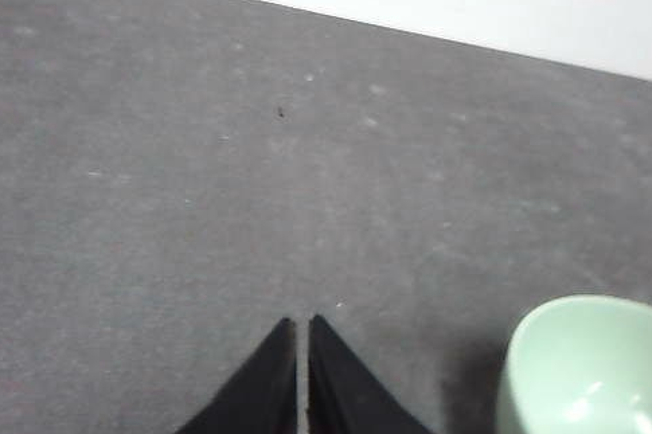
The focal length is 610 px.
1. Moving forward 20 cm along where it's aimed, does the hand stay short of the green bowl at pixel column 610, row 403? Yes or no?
no
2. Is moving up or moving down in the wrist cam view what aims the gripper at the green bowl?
down
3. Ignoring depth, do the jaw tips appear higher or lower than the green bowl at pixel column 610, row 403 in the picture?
higher
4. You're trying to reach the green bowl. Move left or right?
right
